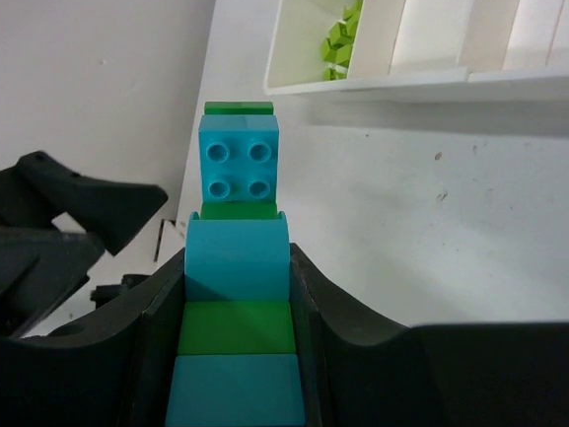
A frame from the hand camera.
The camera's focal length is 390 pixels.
> Would the left-right distance between the blue brick located at (237, 144) and the small yellow-green lego cube located at (328, 53) start shrinking if the blue brick located at (237, 144) rolled toward the right of the picture?
yes
> If the two objects were actually the same size, which would look smaller in the image, the small yellow-green lego cube located at (328, 53) or the green brick located at (217, 327)?
the small yellow-green lego cube
> Seen from the camera, in which direction would pushing the small yellow-green lego cube located at (328, 53) sideways never bring it nearer to the green brick located at (217, 327): right or left?
right
> In a depth map from this camera where larger values mean farther, would the small yellow-green lego cube located at (328, 53) have a smaller value than the green brick located at (217, 327)?
no
